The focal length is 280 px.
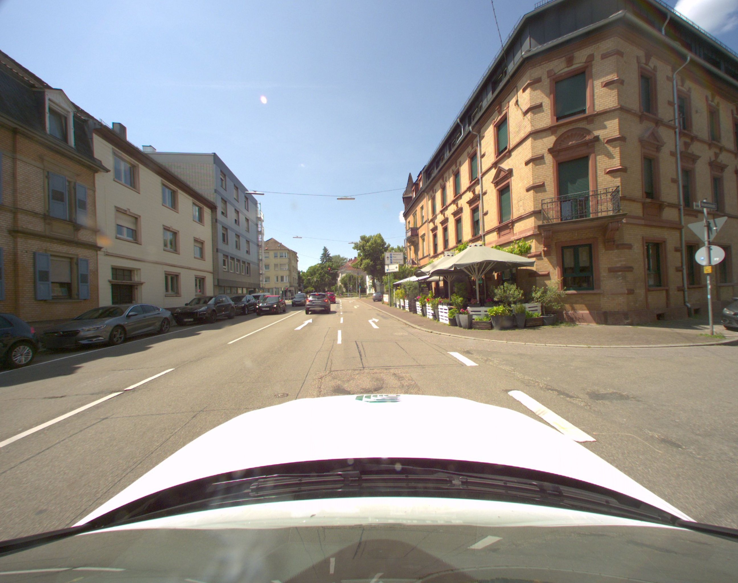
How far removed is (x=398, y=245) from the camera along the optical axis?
66.0 meters

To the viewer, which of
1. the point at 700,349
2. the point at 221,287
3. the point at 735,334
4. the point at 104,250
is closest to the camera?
the point at 700,349

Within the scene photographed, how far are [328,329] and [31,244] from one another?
11.7 metres

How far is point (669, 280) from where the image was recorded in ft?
37.5

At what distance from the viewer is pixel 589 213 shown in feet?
32.8

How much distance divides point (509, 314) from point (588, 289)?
11.1 ft

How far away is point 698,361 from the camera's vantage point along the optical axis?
220 inches

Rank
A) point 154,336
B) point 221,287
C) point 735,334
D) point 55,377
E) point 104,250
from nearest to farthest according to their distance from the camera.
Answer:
point 55,377 < point 735,334 < point 154,336 < point 104,250 < point 221,287

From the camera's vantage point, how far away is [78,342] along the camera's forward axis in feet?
29.0

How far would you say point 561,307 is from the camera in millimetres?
11322

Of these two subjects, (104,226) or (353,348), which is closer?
(353,348)

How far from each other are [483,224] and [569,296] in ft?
21.7

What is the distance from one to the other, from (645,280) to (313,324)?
14.1 m

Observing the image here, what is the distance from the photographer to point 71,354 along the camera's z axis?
8.25m

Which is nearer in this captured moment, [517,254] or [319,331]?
[319,331]

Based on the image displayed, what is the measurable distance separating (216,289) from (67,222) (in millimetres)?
14653

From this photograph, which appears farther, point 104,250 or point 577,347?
point 104,250

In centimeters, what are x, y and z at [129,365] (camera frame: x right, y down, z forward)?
(-563, 171, 634)

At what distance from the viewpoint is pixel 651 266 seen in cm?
1169

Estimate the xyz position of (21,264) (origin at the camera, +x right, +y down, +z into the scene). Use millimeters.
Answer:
(-13012, -914, 10178)

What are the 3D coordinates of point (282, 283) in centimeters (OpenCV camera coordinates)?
(-2227, -142, 6730)

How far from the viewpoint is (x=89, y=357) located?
7.44 meters

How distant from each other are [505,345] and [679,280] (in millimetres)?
10209
